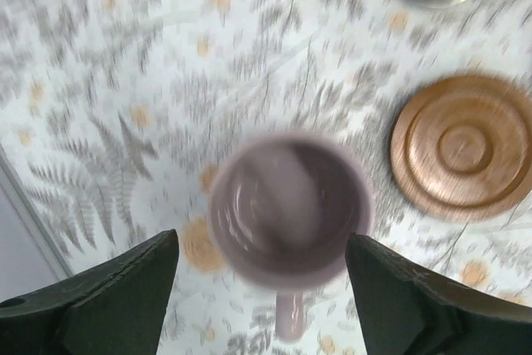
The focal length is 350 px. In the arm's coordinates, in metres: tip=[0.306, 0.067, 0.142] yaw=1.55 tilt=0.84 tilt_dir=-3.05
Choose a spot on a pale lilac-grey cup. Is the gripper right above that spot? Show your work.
Pale lilac-grey cup: pixel (273, 224)
Going straight down, the gripper lands at: (275, 226)
Gap right in the picture ≈ -0.001 m
Gap up in the picture ≈ 0.001 m
Picture right, in the arm's axes = (cos(yaw), sin(yaw)) = (cos(1.55), sin(1.55)) = (0.021, 1.000)
Picture up, in the arm's axes = (-sin(yaw), cos(yaw)) = (-1.000, 0.021)
Move = gap right × picture right + gap up × picture up = -0.001 × (0.021, 1.000) + 0.001 × (-1.000, 0.021) = (-0.001, -0.001) m
Goal = tip + move = (0.306, 0.067) + (-0.001, -0.001) = (0.305, 0.066) m
Distance to move = √((-0.001)² + (-0.001)²) = 0.001 m
Lined up (within 0.02 m)? 0.001 < 0.02, so yes
